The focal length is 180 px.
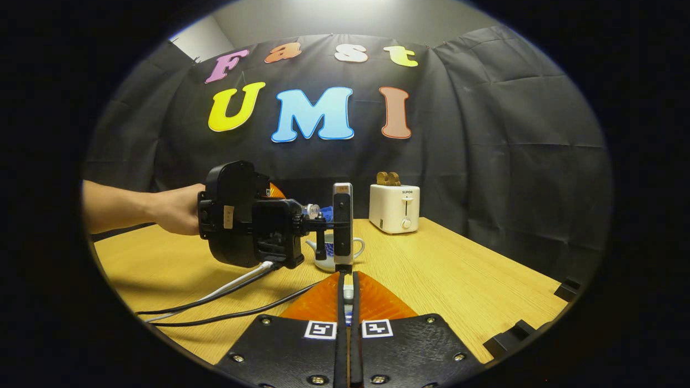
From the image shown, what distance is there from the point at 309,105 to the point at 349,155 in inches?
12.82

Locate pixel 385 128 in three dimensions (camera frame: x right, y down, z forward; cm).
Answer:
(18.0, -33.3, 73.5)

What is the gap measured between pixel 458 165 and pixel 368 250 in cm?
61.6

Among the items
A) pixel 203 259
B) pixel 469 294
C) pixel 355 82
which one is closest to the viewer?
pixel 469 294

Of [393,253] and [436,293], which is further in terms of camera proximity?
[393,253]

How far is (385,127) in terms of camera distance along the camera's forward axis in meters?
0.735

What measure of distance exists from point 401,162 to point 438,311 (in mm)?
699

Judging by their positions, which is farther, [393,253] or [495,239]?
[495,239]

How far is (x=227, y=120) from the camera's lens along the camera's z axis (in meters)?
0.637

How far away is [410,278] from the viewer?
26.3 cm

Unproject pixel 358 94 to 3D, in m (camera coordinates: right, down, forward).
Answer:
(0.062, -0.526, 0.710)

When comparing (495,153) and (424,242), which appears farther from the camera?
(495,153)

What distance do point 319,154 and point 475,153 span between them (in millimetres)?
691

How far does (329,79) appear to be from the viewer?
0.700m

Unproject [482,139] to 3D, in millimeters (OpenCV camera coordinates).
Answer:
(602, -273, 572)

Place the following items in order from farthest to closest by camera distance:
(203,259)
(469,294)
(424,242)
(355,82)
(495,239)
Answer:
(355,82) > (495,239) > (424,242) > (203,259) > (469,294)

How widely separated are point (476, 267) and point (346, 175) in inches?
23.93

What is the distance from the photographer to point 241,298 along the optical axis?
0.615 feet

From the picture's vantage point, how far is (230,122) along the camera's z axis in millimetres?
640

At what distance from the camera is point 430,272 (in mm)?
272

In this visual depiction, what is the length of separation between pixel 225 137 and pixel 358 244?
31.17 inches

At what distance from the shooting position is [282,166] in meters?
0.716

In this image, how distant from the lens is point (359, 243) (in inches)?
17.39
